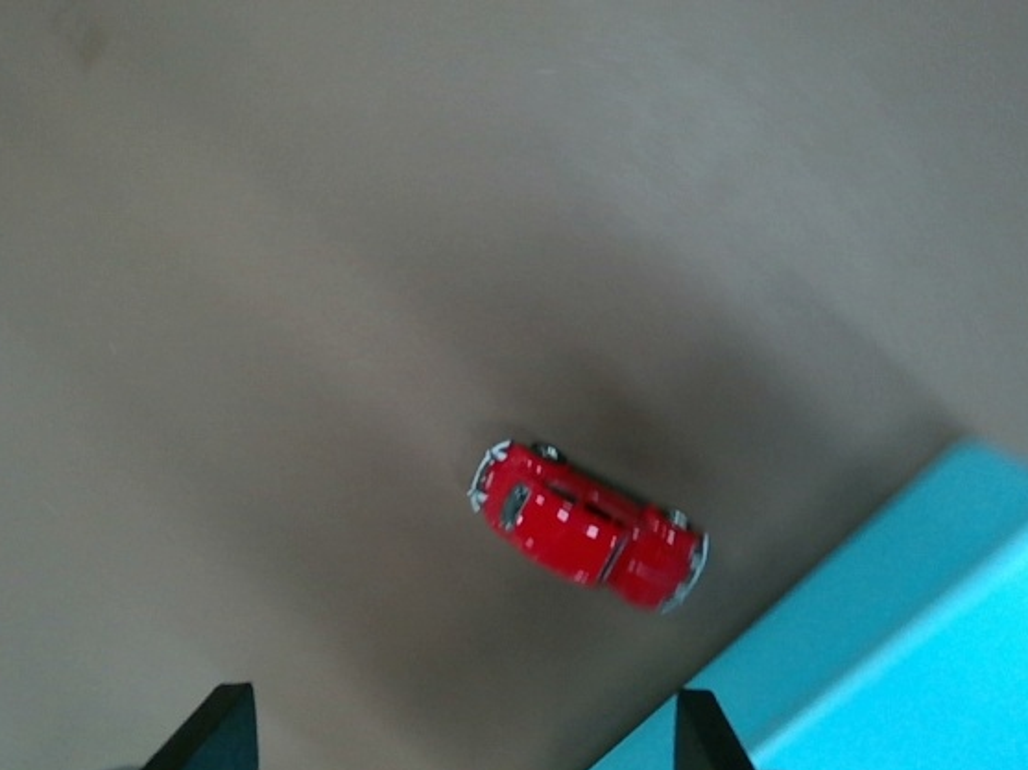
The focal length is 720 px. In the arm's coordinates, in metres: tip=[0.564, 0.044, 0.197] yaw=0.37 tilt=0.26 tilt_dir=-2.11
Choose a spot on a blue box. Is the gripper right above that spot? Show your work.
Blue box: at (958, 649)
Going straight down, the gripper lands at: (577, 458)
Offset right in the picture ≈ 0.185 m
Offset up in the picture ≈ -0.088 m
Picture right, in the arm's axes = (cos(yaw), sin(yaw)) = (cos(0.37), sin(0.37)) = (0.932, 0.362)
Picture up, in the arm's axes = (-sin(yaw), cos(yaw)) = (-0.362, 0.932)
Move = offset right * picture right + offset up * picture up = 0.185 * (0.932, 0.362) + (-0.088) * (-0.362, 0.932) = (0.204, -0.015) m
Goal = tip + move = (0.564, 0.044) + (0.204, -0.015) = (0.768, 0.029) m
Distance to move = sqrt(0.204^2 + (-0.015)^2) = 0.205 m
Lined up (within 0.02 m)? 0.205 >= 0.02, so no
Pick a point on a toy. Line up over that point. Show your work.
Toy: at (587, 525)
Going straight down, the gripper lands at: (577, 458)
Offset right in the picture ≈ 0.009 m
Offset up in the picture ≈ -0.022 m
Picture right, in the arm's axes = (cos(yaw), sin(yaw)) = (cos(0.37), sin(0.37)) = (0.932, 0.362)
Picture up, in the arm's axes = (-sin(yaw), cos(yaw)) = (-0.362, 0.932)
Move = offset right * picture right + offset up * picture up = 0.009 * (0.932, 0.362) + (-0.022) * (-0.362, 0.932) = (0.016, -0.017) m
Goal = tip + move = (0.564, 0.044) + (0.016, -0.017) = (0.580, 0.027) m
Distance to move = sqrt(0.016^2 + (-0.017)^2) = 0.023 m
Lined up to begin with (within 0.02 m)? 0.023 >= 0.02, so no
